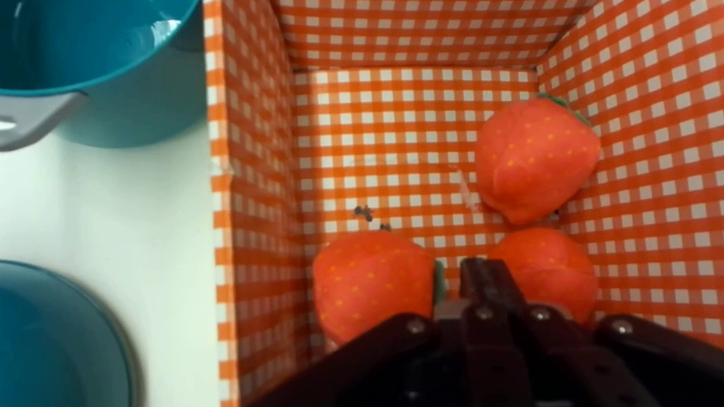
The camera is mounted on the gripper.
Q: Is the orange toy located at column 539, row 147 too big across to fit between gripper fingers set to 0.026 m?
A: yes
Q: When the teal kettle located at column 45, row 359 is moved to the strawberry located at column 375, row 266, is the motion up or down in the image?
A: up
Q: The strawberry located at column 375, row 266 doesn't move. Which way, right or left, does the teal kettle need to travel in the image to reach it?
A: right
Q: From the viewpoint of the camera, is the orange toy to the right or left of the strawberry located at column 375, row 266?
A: right
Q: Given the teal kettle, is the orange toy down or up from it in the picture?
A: up
